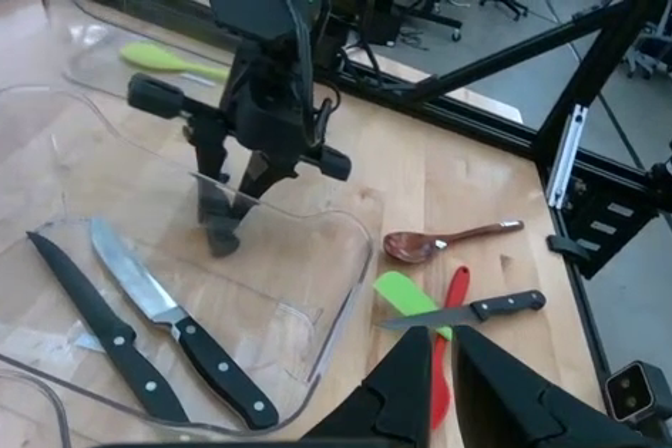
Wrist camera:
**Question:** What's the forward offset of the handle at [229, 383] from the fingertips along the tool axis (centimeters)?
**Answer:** 14.8 centimeters

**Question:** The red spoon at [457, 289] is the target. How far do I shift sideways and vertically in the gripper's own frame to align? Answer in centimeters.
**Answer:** 4.9 centimeters right and 11.8 centimeters down

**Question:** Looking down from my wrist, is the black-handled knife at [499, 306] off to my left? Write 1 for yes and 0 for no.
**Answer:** 0

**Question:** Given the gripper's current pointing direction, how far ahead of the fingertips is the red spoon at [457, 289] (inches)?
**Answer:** 11.9 inches

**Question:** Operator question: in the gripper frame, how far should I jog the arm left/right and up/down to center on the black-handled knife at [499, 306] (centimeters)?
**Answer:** 8.5 centimeters right and 12.8 centimeters down

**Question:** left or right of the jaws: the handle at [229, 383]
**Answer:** Left

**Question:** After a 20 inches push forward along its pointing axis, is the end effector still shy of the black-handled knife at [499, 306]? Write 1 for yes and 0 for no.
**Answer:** 0

